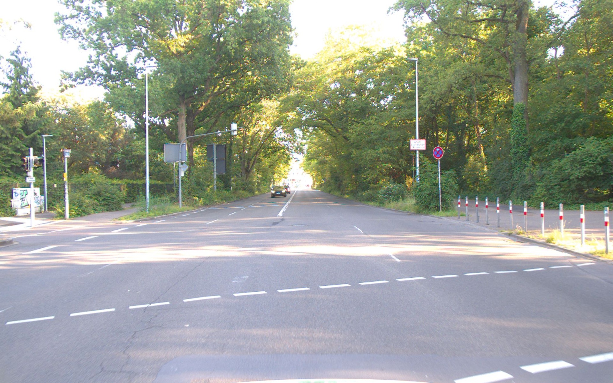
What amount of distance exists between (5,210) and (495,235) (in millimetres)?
25523

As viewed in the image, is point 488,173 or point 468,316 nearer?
point 468,316

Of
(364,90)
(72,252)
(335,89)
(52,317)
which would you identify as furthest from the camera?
(335,89)

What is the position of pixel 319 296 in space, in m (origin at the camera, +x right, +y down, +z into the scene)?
(0.11, 1.46, 7.34)

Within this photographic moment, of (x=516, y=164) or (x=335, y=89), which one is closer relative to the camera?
(x=516, y=164)

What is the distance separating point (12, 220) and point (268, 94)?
23933 mm

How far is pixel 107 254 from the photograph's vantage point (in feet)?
42.1

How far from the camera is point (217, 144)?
178ft

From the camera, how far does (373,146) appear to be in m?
43.1

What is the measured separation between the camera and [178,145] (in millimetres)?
36678

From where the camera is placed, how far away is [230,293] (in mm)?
7594

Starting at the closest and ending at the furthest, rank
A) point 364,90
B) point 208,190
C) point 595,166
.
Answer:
point 595,166 < point 208,190 < point 364,90

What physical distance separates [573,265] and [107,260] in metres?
9.96

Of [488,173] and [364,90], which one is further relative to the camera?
[364,90]

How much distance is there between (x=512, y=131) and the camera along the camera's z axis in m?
31.7

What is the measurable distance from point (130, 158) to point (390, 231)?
166 feet

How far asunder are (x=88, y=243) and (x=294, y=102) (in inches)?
1714

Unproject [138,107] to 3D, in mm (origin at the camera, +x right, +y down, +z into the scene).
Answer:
(-11690, -5202, 34903)

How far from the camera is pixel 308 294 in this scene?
7.45 metres

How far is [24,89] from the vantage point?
1423 inches

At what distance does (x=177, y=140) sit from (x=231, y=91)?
1093 cm

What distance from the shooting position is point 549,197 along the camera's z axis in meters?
27.0

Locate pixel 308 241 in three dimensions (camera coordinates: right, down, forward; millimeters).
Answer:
(-88, 1397, 14334)
